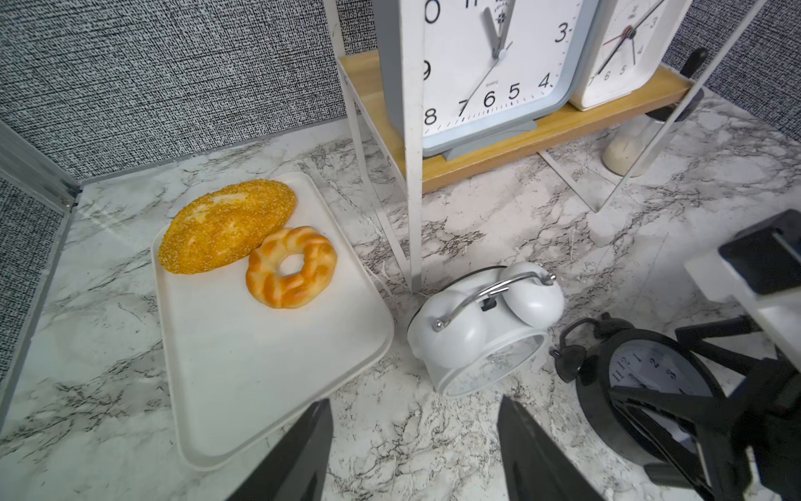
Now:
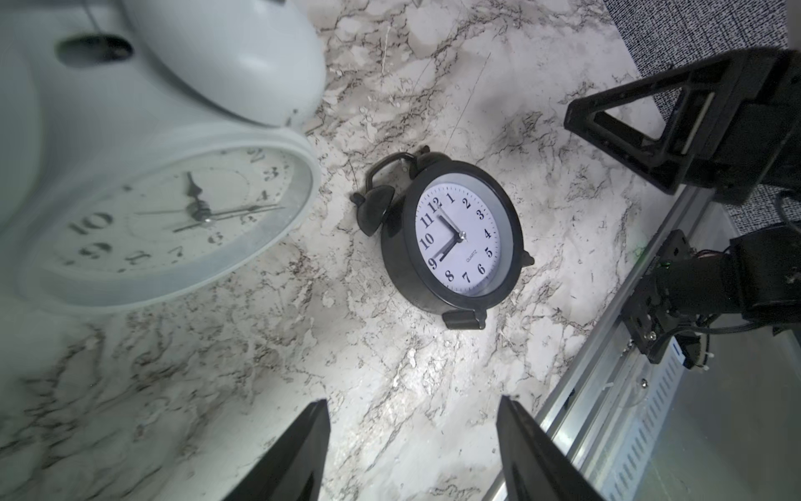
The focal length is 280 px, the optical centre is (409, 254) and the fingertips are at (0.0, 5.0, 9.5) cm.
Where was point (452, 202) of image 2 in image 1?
[638, 361]
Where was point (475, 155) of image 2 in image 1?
[662, 319]
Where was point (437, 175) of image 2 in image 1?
[624, 340]
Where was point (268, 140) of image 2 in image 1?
[537, 332]
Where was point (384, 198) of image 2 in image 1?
[578, 355]
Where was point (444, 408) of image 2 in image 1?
out of view
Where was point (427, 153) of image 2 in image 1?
[609, 318]
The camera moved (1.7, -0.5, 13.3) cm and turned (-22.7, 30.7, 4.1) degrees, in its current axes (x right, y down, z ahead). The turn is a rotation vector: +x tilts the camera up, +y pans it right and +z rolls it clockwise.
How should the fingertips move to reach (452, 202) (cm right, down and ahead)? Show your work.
In image 1: (638, 361)
Lens distortion: small, but non-square pixels can throw off triangulation
Depth by eye: about 20.3 cm
Right of the camera: about 3.1 cm
Down from the camera: about -3.6 cm
Offset = (right, down, depth) - fingertips = (3.1, -3.6, 20.3) - (0.0, 5.0, 9.5) = (3.1, -8.6, 10.8) cm
Between the fingers? no
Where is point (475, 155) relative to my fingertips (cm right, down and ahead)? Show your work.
In image 1: (662, 319)
Lens distortion: small, but non-square pixels can throw off triangulation
Depth by eye: about 26.2 cm
Right of the camera: about 6.2 cm
Down from the camera: about -8.7 cm
Offset = (right, down, depth) - fingertips = (6.2, -8.7, 26.2) - (0.0, 5.0, 9.5) = (6.2, -13.7, 16.7) cm
Between the fingers? no
